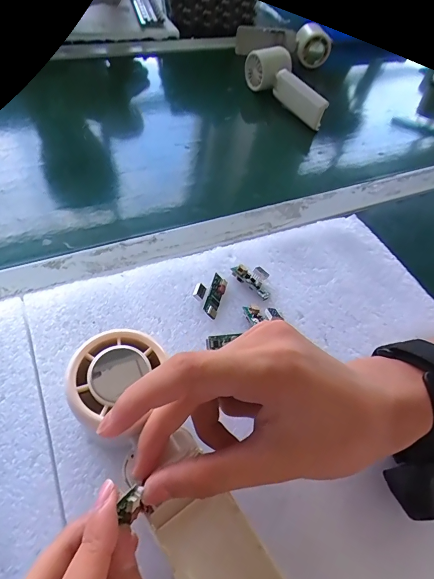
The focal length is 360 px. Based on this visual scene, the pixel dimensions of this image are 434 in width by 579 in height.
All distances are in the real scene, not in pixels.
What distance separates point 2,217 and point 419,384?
388 millimetres

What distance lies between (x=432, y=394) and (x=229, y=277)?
0.550 feet

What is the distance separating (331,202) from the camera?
43.7 cm

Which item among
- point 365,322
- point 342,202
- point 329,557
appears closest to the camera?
point 329,557

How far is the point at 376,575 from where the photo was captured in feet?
0.673

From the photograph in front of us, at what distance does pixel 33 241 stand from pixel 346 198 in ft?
1.187

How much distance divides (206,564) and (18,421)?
0.136 m

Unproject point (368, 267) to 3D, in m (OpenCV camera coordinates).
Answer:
(0.146, -0.021, 0.342)

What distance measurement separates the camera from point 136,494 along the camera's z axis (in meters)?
0.166

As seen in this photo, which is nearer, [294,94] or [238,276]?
[238,276]

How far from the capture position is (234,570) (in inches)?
6.78

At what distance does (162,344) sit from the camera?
0.261 meters

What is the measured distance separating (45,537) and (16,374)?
0.317ft

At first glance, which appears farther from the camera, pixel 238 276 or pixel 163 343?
pixel 238 276

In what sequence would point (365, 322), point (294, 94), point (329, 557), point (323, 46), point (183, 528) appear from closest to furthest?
point (183, 528) → point (329, 557) → point (365, 322) → point (294, 94) → point (323, 46)

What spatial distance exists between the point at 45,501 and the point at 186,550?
0.084 meters

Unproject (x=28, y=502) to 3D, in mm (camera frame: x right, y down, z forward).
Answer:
(-103, 117, 196)

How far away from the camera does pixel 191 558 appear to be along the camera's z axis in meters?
0.172

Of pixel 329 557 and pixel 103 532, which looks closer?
pixel 103 532

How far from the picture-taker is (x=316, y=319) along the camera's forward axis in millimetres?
293

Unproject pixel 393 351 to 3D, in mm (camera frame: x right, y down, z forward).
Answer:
(113, 40, 229)

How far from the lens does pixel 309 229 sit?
13.98 inches

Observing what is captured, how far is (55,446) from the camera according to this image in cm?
21.2
